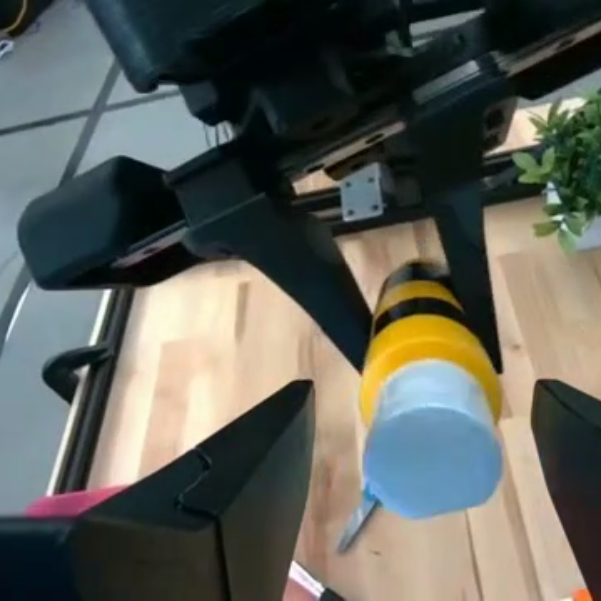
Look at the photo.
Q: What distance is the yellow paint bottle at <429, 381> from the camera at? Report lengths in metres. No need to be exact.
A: 0.11 m.
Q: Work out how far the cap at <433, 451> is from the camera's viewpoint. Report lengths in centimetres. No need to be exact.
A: 10 cm.
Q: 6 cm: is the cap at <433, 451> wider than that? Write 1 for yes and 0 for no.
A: 0
